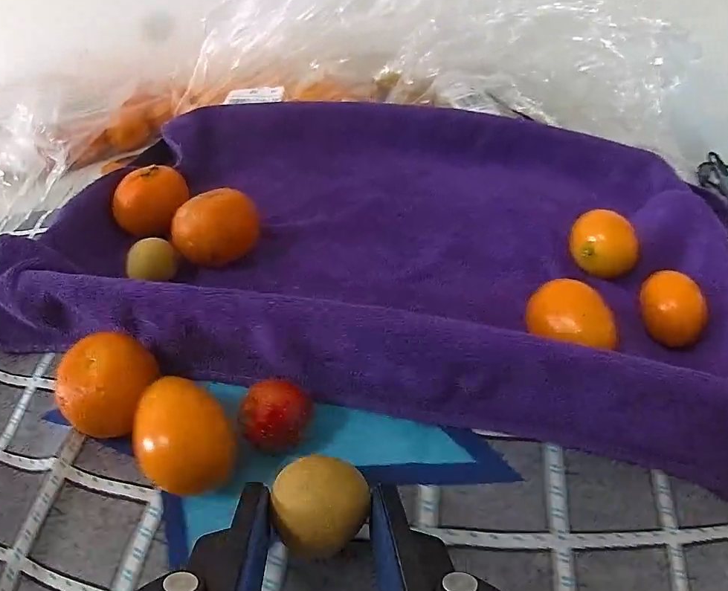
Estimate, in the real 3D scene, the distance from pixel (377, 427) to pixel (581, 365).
6.8 centimetres
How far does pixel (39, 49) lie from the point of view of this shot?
39.3 centimetres
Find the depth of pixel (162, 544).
11.1 centimetres
